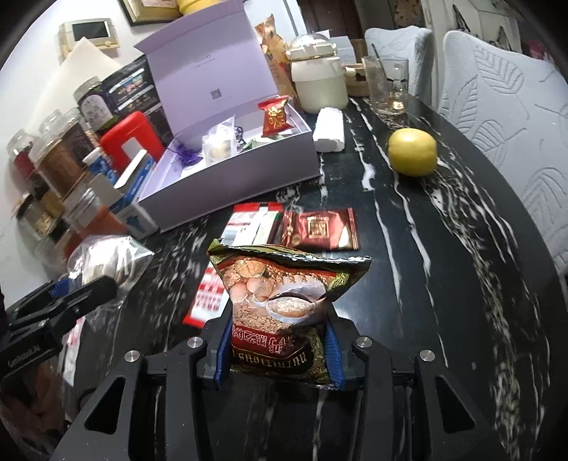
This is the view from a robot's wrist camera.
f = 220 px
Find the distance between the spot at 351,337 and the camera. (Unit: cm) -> 7.9 cm
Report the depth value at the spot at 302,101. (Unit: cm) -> 35.2 cm
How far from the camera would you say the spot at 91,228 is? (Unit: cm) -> 22.6 cm
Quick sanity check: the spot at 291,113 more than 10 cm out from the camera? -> yes
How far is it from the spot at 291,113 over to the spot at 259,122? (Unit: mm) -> 118 mm
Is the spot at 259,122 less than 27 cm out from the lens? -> no
